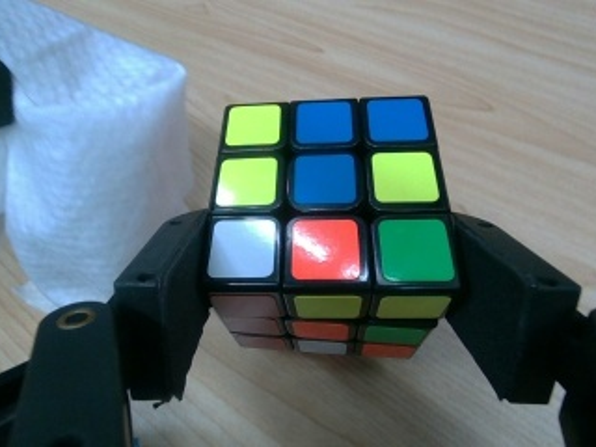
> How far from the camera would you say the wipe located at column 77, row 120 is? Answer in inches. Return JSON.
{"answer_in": 4.0}
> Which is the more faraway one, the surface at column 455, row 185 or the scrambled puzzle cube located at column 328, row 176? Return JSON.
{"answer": "surface at column 455, row 185"}
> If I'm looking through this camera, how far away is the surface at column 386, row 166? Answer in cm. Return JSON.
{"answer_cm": 8.5}
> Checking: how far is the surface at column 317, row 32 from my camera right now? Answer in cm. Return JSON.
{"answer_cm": 24.3}
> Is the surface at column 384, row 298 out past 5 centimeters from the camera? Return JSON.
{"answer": true}
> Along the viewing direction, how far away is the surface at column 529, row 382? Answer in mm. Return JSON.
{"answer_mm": 68}
